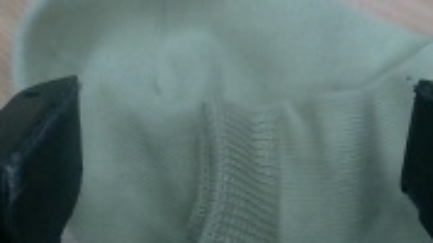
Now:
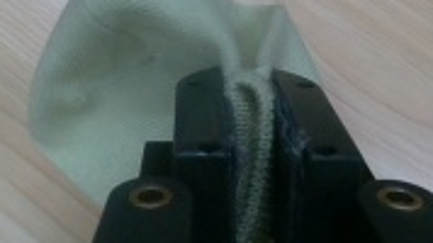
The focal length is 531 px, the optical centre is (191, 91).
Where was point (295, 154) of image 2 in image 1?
on the gripper
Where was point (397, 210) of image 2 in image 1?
on the gripper
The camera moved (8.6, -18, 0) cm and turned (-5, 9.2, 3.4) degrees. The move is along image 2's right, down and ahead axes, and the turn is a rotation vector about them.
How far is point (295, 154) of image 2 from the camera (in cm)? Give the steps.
In image 1: it moves with the camera, so can't triangulate
Depth by eye ≈ 8.1 cm
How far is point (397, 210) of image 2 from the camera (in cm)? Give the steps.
In image 1: it moves with the camera, so can't triangulate
Depth by eye ≈ 7.0 cm
